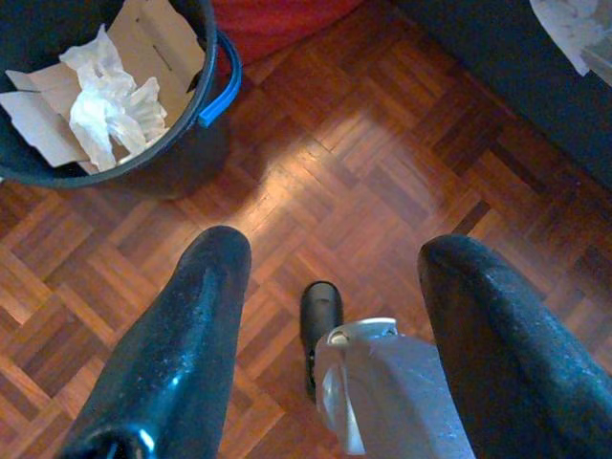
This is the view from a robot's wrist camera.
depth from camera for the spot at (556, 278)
Approx. 671 millimetres
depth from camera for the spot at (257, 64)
Approx. 688 millimetres
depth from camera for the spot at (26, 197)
Approx. 668 millimetres
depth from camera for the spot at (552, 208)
Approx. 681 millimetres
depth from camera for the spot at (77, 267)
Approx. 659 millimetres
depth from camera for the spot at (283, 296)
Approx. 655 millimetres
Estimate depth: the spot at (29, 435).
Approx. 630 millimetres
